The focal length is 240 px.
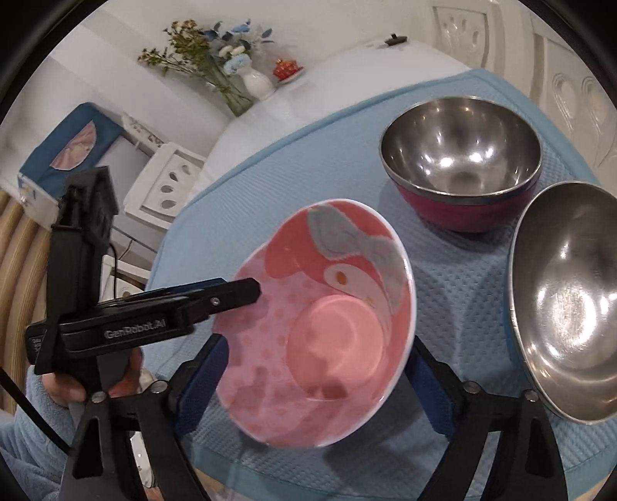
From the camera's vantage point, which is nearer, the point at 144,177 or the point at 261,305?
the point at 261,305

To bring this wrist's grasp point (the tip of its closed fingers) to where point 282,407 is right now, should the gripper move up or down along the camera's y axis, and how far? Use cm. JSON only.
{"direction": "down", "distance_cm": 5.4}

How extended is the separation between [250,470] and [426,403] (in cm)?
18.6

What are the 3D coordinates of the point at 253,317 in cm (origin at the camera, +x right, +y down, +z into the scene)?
(-4.2, 3.4, 17.2)

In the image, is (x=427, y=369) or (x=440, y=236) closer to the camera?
(x=427, y=369)

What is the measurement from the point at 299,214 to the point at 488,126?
6.31 inches

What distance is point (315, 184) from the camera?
0.263 metres

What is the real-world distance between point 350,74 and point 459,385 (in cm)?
63.7

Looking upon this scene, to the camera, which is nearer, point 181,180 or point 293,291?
point 293,291

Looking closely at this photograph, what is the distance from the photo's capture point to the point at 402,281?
0.332 ft

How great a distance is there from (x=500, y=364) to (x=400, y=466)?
3.61 inches

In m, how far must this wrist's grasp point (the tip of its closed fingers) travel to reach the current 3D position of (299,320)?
0.056

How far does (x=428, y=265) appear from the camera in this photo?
6.15 inches

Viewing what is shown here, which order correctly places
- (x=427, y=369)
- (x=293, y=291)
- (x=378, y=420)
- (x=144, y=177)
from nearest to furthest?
(x=427, y=369), (x=378, y=420), (x=293, y=291), (x=144, y=177)

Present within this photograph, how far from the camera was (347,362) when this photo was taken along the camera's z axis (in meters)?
0.155

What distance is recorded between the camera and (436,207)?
0.398ft

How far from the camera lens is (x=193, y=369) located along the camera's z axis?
0.082 m

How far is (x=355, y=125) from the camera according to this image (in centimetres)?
27.1

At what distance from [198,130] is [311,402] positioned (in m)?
1.008

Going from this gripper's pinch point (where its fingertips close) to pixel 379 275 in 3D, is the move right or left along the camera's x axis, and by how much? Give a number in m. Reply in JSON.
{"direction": "right", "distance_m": 0.039}

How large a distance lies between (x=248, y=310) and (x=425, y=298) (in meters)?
0.127

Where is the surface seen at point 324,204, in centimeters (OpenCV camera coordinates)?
(0.8, -4.0, 13.4)

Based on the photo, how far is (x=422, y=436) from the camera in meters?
0.112

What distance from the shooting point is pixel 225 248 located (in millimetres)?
315

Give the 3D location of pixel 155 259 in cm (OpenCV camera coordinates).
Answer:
(-37.5, -3.3, 49.0)

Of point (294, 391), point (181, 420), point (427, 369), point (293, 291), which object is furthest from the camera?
point (293, 291)

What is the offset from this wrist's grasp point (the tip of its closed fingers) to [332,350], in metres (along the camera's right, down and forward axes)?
(0.015, 0.019, 0.034)
